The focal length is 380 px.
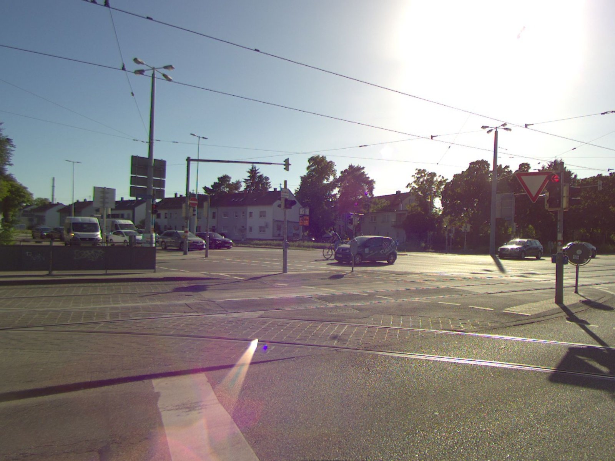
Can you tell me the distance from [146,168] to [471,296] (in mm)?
23878

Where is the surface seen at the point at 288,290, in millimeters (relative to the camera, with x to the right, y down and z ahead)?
(-477, 1512, 9987)

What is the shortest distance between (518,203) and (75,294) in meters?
54.0

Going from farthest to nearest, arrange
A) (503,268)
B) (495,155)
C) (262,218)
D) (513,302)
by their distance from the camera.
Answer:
(262,218)
(495,155)
(503,268)
(513,302)

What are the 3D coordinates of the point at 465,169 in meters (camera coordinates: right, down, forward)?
(24.53, -9.04, 57.12)

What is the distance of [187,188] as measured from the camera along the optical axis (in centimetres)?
2501

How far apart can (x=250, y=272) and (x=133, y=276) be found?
4.12m

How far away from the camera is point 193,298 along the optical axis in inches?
344

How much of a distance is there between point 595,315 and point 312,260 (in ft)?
45.7

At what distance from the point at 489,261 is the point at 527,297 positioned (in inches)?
551

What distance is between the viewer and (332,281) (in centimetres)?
1208

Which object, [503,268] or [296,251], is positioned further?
[296,251]

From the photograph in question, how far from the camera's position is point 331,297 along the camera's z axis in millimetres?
9038

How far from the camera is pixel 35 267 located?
11.7m

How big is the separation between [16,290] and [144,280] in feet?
9.40

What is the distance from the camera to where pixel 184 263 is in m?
16.8

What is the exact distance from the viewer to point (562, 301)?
8.85 meters

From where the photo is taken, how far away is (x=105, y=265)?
12472 mm

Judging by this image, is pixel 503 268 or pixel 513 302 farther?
pixel 503 268

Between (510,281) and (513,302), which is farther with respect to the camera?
(510,281)

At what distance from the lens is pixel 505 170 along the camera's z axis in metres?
64.5

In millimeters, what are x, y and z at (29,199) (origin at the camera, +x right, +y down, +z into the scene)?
(-20235, -2164, 29238)

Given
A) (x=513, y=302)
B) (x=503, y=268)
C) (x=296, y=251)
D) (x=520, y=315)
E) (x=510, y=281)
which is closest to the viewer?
(x=520, y=315)
